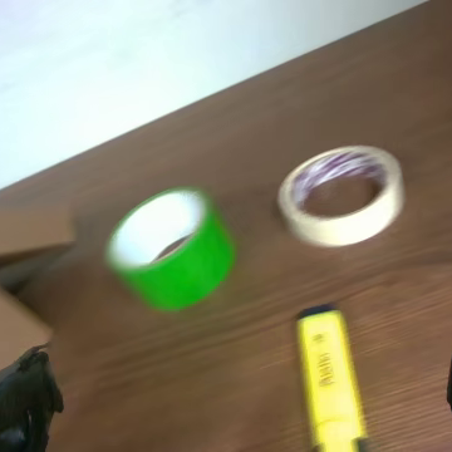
If this image were rotated a full 360 degrees, on which side of the green-rimmed tape roll located at (175,278) would the cream-coloured paper tape roll located at (353,161) be, left or right?
a: right
b: left
a
Scanning the image like a line of Arabic text, which would you come to first, the cream-coloured paper tape roll located at (353,161) or the green-rimmed tape roll located at (175,278)?
a: the cream-coloured paper tape roll
b: the green-rimmed tape roll
a
Using the usual image convention with the origin at the top-left corner, which has a smaller row index: the green-rimmed tape roll located at (175,278) or the cream-coloured paper tape roll located at (353,161)?
a: the cream-coloured paper tape roll
b: the green-rimmed tape roll
a
